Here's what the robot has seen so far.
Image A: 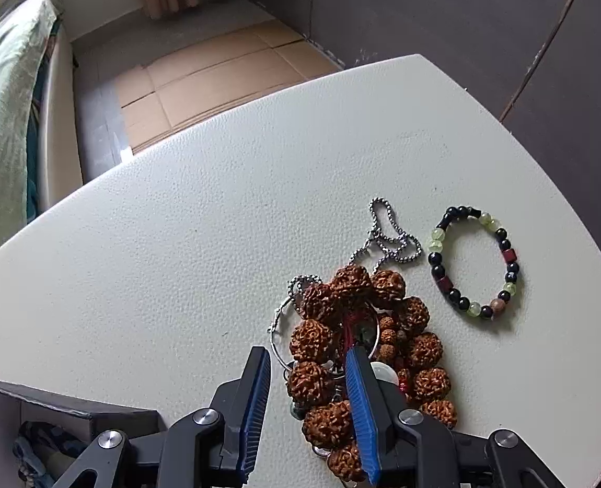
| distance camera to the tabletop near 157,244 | 6.7 inches. |
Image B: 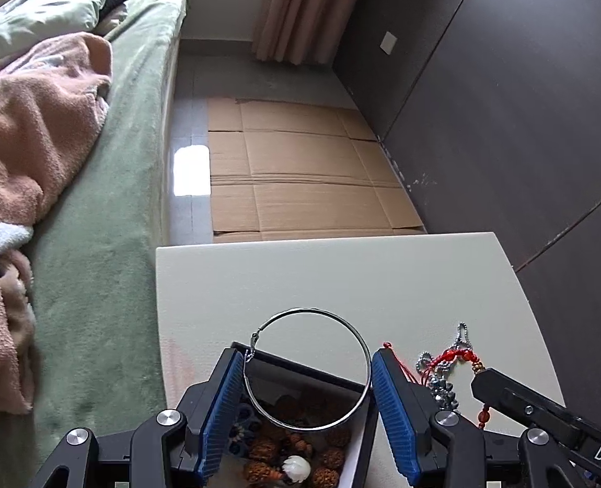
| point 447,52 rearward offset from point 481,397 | 27.7 inches. |
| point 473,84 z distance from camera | 30.6 inches. |
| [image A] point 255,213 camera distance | 7.0 inches. |
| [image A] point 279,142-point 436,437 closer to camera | Point 436,437. |
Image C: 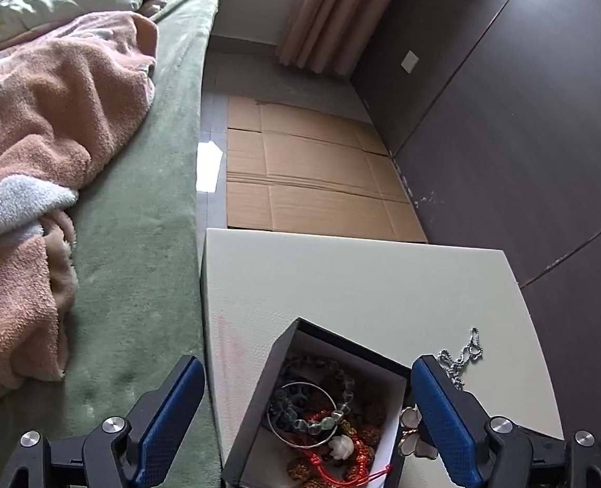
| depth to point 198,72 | 18.5 inches. |
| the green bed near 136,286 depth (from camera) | 9.3 inches. |
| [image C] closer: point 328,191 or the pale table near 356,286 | The pale table near 356,286. |
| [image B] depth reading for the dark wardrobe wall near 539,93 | 22.7 inches. |
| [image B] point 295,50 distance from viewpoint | 54.0 inches. |
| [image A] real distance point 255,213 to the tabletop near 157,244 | 2.3 inches. |
